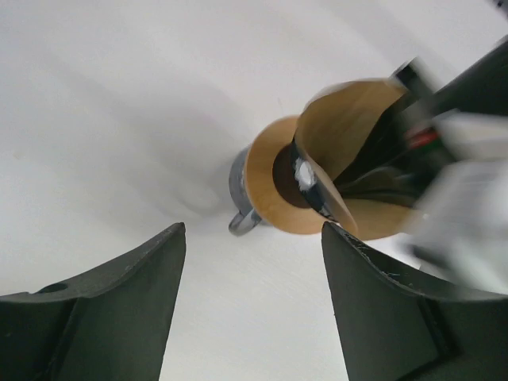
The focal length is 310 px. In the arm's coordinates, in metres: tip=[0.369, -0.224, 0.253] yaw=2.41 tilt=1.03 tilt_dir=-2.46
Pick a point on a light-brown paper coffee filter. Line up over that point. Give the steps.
Light-brown paper coffee filter: at (349, 119)
Where the gripper would land: (205, 232)
Error right in the picture ≈ 0.089 m
Error up in the picture ≈ 0.083 m
Picture right, in the arm's axes = (cos(yaw), sin(yaw)) = (cos(2.41), sin(2.41)) = (-0.744, 0.668)
Picture up, in the arm's axes = (-sin(yaw), cos(yaw)) = (-0.668, -0.744)
Move = error right · picture right + error up · picture up = 0.089 · (-0.744, 0.668) + 0.083 · (-0.668, -0.744) = (-0.122, -0.002) m
Target = tip + move = (0.369, -0.224) + (-0.122, -0.002) = (0.247, -0.226) m
Length of the move = √((-0.122)² + (-0.002)²) = 0.122 m
Lined up before the move (within 0.02 m)? 0.122 ≥ 0.02, so no
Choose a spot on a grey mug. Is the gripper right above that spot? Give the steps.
Grey mug: at (240, 221)
Where the gripper would land: (205, 232)
Error right in the picture ≈ 0.043 m
Error up in the picture ≈ 0.013 m
Picture right, in the arm's axes = (cos(yaw), sin(yaw)) = (cos(2.41), sin(2.41)) = (-0.744, 0.668)
Picture up, in the arm's axes = (-sin(yaw), cos(yaw)) = (-0.668, -0.744)
Move = error right · picture right + error up · picture up = 0.043 · (-0.744, 0.668) + 0.013 · (-0.668, -0.744) = (-0.041, 0.019) m
Target = tip + move = (0.369, -0.224) + (-0.041, 0.019) = (0.328, -0.205) m
Length of the move = √((-0.041)² + 0.019²) = 0.045 m
Lined up (within 0.02 m)? 0.045 ≥ 0.02, so no
